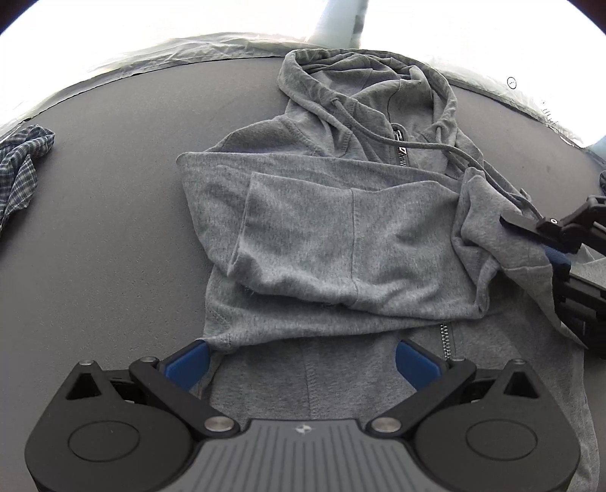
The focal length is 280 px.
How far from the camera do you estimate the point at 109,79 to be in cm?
33.4

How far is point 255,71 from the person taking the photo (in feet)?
1.095

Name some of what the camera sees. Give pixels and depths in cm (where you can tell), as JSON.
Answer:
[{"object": "grey zip hoodie", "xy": [341, 235], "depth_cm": 19.5}, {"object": "dark table", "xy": [114, 212], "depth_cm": 21.5}, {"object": "blue checked garment", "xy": [21, 170]}]

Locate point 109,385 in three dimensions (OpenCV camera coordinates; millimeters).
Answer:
(-62, 35, 71)

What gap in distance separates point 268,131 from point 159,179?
4.42 inches

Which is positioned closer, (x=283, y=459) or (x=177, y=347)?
(x=283, y=459)

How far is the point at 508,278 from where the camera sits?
0.193 metres

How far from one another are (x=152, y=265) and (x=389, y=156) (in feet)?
0.749

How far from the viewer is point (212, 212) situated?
0.187 metres

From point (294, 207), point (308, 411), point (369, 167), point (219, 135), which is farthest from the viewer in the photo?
point (219, 135)

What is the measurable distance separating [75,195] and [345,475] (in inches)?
13.14

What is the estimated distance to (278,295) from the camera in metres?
0.173

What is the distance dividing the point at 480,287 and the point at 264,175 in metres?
0.179

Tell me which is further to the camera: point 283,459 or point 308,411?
point 308,411

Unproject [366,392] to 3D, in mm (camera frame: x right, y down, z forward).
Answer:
(40, 72, 161)

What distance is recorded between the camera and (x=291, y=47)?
347 mm

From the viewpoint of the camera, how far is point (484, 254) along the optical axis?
0.589 feet

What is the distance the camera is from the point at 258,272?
0.164m
